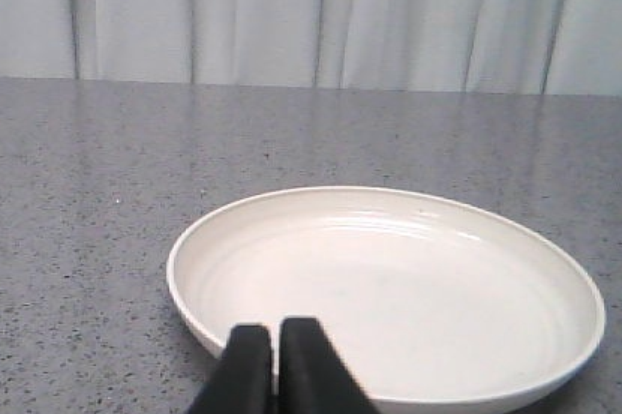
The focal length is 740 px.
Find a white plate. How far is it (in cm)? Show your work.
Pixel: (385, 296)
Edges: (195, 223), (579, 369)
Size in the image = √((579 − 195)² + (369 − 223)²) = 411 px
Physical size ≈ 19.3 cm
Distance from the camera = focal length × physical size ÷ size in the image = 740 × 19.3 ÷ 411 = 34.7 cm
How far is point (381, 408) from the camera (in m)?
0.263
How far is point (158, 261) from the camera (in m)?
0.408
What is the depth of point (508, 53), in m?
0.774
